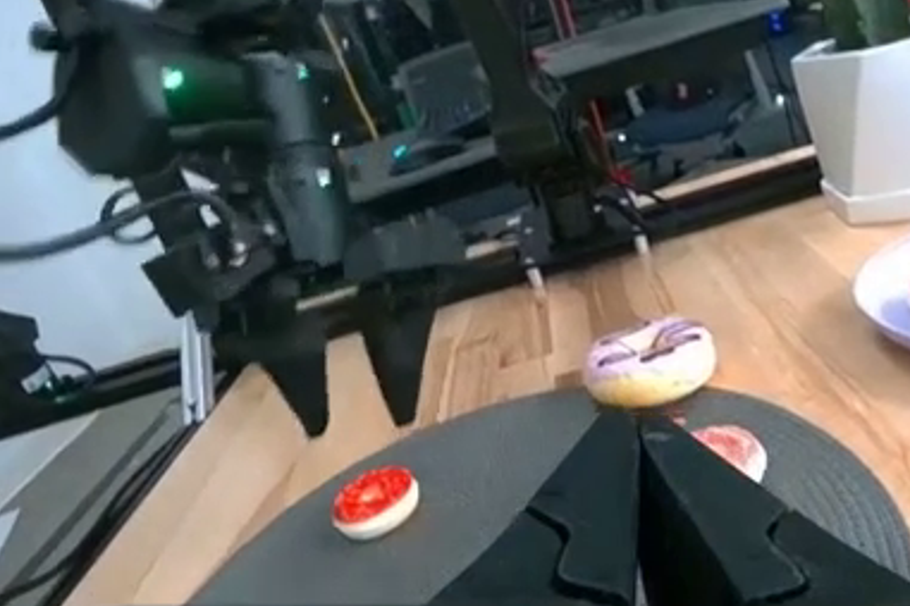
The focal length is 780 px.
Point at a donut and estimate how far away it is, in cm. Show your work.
Position in the image: (653, 363)
Endpoints: (585, 387), (712, 345)
Size in the image = sqrt((712 - 585)^2 + (387 - 345)^2) = 134 px
Physical size: about 8.2 cm
Distance from the camera = focal length * physical size / size in the image = 780 * 8.2 / 134 = 47.7 cm
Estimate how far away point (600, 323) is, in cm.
61.6
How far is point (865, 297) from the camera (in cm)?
48.2
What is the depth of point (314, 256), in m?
0.384
